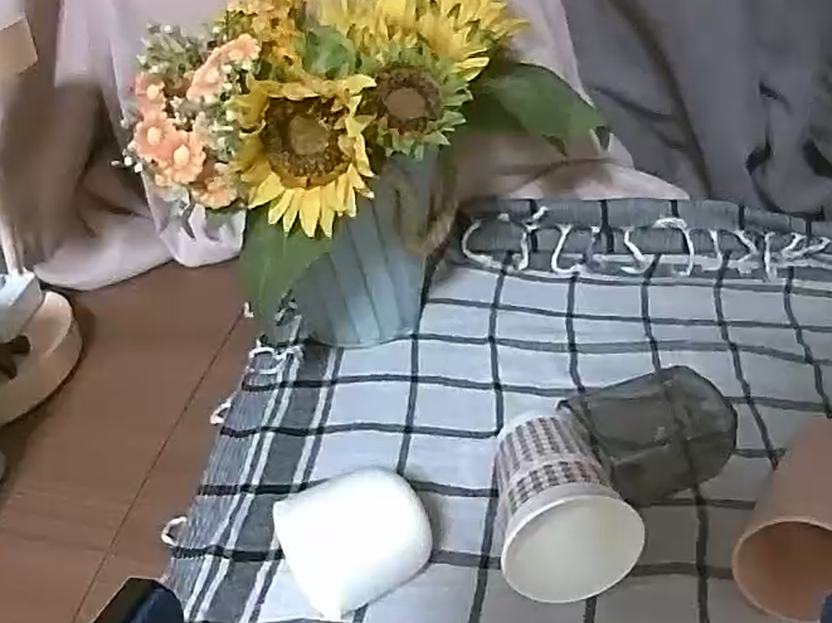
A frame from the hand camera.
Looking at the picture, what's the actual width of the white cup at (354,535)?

7.5 cm

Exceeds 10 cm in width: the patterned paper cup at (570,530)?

No

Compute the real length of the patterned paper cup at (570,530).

10.5 cm

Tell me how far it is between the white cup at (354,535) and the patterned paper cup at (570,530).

10.6 cm

